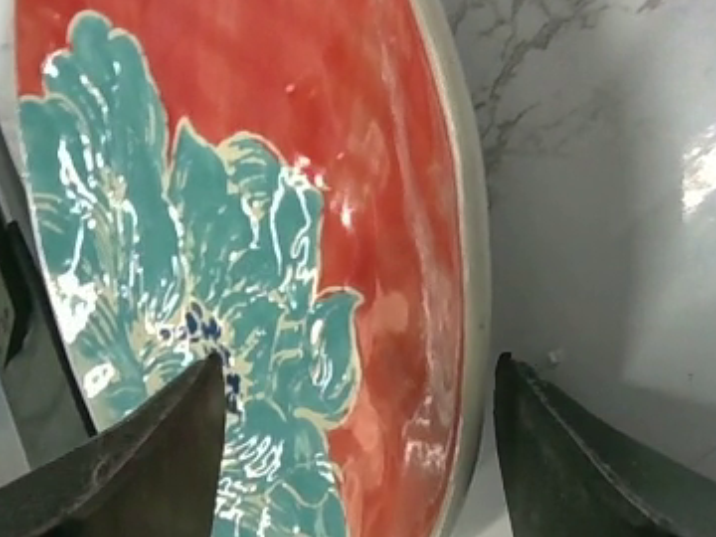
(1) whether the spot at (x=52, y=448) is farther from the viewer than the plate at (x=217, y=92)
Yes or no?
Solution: yes
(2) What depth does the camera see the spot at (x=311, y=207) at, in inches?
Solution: 7.0
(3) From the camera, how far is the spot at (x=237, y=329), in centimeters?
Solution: 21.5
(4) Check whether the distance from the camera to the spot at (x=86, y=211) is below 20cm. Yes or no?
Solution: no
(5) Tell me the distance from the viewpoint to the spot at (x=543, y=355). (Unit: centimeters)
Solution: 14.4
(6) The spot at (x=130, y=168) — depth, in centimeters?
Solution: 24.5
